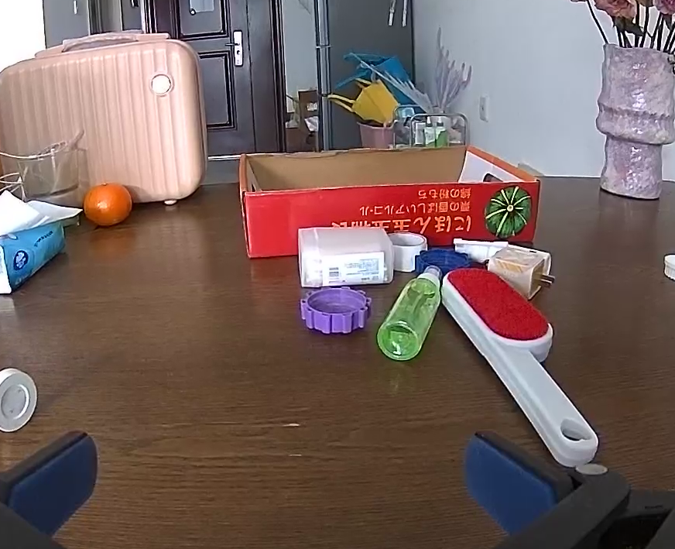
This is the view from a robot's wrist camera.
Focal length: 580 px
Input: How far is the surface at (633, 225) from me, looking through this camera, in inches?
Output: 28.0 in
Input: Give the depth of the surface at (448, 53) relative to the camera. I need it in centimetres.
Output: 256.3 cm
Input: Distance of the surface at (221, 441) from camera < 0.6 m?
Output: Yes
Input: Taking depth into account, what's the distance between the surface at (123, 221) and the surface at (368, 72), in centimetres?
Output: 249.3 cm
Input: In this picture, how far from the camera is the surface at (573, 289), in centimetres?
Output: 52.0 cm
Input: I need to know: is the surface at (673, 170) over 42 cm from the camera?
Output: Yes
